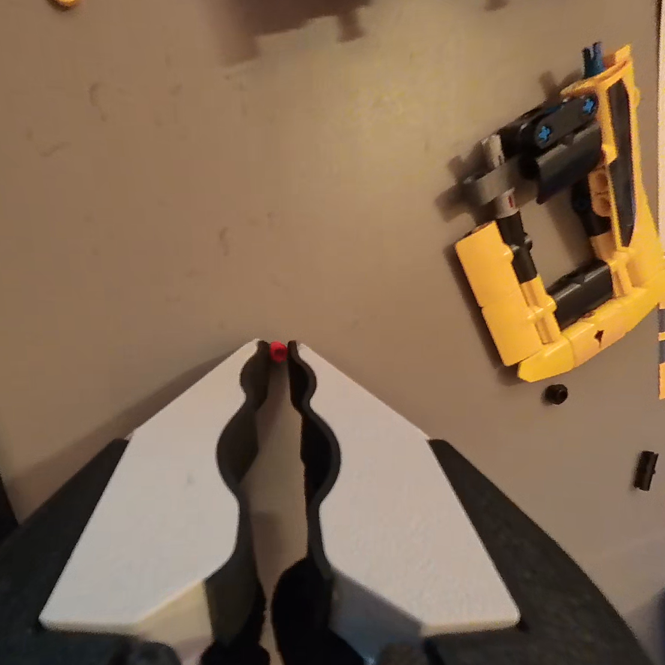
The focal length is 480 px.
1. What's the camera's distance to point column 397, row 426? (Unit: cm) No need to be exact. Say it as you would aloud.
ten centimetres
2. Estimate how far point column 397, row 426 lies from point column 150, row 559 in the physical scene. (Unit: cm) No need to be exact. Say it as you would aloud.
five centimetres
3. Point column 162, row 205 vs point column 215, row 468: how much deeper into the scene is the first? (Unit: cm) No need to be exact. Say it as you would aloud.
six centimetres
4. Is point column 104, row 203 farther from the camera than point column 380, row 322, or is it the other way around?
point column 380, row 322
5. What's the z-distance of point column 475, row 552 from the camera? (Unit: cm) No need to be exact. Say it as you would aloud.
seven centimetres
6. What is the distance between the camera and point column 150, row 559? (Unit: cm) No need to be exact. Say it as you would aloud.
seven centimetres
